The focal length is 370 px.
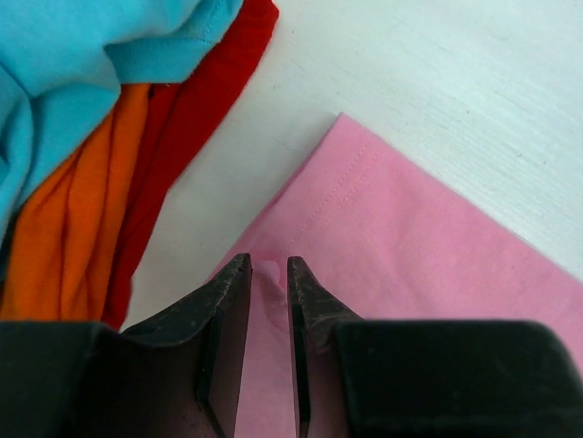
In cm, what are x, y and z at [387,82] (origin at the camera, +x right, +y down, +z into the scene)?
(4.4, -6.2, 17.0)

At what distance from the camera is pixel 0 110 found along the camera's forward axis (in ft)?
0.354

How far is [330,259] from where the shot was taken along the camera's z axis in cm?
17.2

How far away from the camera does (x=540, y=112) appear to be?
165 millimetres

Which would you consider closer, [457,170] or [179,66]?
[179,66]

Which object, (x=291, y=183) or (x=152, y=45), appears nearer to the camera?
(x=152, y=45)

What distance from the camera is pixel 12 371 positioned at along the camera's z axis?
0.031 m

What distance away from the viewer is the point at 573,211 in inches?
6.48

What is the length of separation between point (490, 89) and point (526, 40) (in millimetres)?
26

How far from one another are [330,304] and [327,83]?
0.374 feet

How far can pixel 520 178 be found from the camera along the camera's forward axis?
0.544 ft

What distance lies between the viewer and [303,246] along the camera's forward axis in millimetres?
173

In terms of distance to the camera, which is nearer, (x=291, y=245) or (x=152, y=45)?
(x=152, y=45)

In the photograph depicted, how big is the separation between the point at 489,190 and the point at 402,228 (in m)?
0.042

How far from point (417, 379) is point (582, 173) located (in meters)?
0.180

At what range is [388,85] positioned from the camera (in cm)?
17.0

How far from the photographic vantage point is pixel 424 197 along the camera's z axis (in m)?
0.169

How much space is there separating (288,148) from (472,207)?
8.7 centimetres

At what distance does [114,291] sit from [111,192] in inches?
2.04

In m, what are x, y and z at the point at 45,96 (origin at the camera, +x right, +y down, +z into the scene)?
(-0.081, -0.040, 0.119)

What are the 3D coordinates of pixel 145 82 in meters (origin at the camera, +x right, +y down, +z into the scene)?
(-0.055, -0.051, 0.138)
